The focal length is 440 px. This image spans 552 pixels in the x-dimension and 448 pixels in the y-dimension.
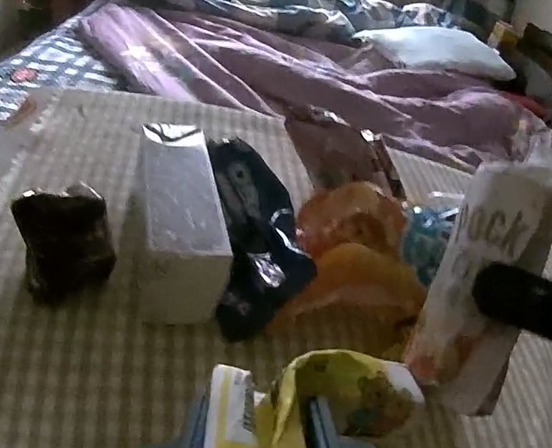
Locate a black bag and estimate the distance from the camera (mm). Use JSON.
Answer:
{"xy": [257, 235], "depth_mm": 240}

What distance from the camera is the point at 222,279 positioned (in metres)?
0.20

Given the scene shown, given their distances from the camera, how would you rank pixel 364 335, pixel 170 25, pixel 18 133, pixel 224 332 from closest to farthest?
1. pixel 224 332
2. pixel 364 335
3. pixel 18 133
4. pixel 170 25

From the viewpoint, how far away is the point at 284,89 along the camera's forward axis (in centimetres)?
116.7

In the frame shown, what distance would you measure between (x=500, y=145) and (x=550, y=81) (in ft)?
2.98

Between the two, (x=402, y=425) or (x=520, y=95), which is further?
(x=520, y=95)

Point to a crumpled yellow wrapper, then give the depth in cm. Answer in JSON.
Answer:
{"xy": [264, 443], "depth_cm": 9.4}

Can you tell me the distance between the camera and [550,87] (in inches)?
68.93

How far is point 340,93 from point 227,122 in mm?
827

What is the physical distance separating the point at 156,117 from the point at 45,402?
0.26 m

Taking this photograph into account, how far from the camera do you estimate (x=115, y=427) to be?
0.554 feet

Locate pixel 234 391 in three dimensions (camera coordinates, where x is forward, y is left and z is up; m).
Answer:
(0.107, 0.011, -0.043)

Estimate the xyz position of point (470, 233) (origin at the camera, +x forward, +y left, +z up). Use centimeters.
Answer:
(14.8, -7.0, -0.1)

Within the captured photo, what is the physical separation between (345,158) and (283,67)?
3.214 feet

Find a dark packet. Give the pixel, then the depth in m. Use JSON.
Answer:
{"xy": [64, 242], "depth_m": 0.206}

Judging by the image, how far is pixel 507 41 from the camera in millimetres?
2161

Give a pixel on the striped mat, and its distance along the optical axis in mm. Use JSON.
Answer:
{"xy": [64, 393], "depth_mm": 173}

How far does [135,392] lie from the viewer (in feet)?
0.60

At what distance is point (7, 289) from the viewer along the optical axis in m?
0.20

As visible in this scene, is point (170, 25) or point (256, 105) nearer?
point (256, 105)

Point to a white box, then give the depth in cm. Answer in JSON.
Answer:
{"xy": [186, 228], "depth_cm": 19.9}

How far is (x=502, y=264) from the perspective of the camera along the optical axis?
5.26 inches
